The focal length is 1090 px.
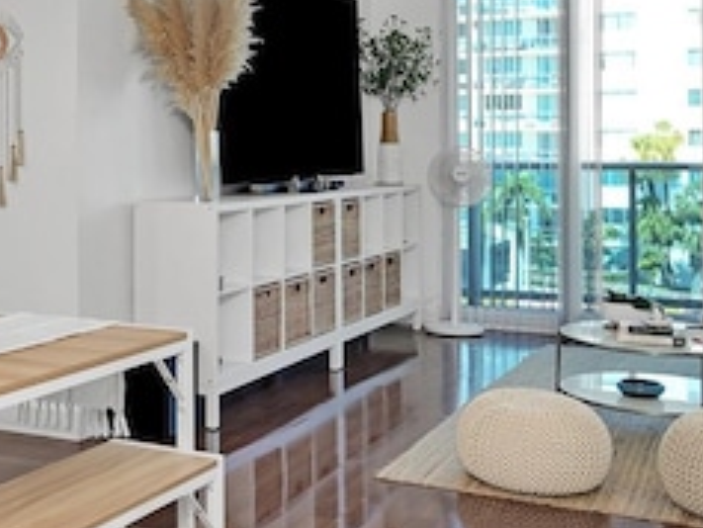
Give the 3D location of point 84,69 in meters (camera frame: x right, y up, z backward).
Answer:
(-1.10, 0.81, -4.37)

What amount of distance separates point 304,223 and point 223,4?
128cm

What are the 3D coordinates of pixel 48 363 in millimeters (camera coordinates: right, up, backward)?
(-634, -211, -2234)

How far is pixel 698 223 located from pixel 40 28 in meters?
4.44

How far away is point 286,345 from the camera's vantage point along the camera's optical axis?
535 centimetres

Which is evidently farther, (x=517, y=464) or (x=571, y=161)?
(x=571, y=161)

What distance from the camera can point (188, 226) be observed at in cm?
464

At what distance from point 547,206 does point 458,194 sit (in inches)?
23.4

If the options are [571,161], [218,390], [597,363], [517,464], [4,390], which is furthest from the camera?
[571,161]

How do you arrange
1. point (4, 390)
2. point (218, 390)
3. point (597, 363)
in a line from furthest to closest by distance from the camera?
point (597, 363) → point (218, 390) → point (4, 390)

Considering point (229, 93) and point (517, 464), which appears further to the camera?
point (229, 93)

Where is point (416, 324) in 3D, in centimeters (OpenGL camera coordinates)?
(40, -39, -749)

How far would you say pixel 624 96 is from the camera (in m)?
7.18

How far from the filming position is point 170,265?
15.3ft

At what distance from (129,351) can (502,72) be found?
5.33 meters

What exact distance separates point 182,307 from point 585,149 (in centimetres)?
349

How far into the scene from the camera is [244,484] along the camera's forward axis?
3920 mm

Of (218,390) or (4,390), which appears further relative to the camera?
(218,390)

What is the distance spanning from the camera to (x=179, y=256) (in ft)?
15.3

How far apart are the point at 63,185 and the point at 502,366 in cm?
286

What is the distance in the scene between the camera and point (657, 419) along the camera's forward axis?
5004mm

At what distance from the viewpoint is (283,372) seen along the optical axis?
5850 mm

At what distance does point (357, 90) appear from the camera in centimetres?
685
